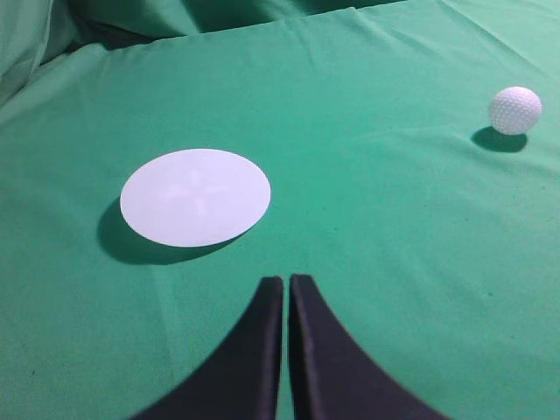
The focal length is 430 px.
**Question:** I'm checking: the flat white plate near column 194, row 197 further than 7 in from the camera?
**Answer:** yes

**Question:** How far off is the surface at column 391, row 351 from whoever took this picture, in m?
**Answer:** 0.236 m

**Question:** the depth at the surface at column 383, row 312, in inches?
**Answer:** 10.0 in

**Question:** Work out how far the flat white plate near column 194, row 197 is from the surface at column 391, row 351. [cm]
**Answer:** 18.7 cm

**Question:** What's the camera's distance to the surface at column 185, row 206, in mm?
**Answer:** 335 mm

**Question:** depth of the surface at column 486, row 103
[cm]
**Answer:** 41.5 cm

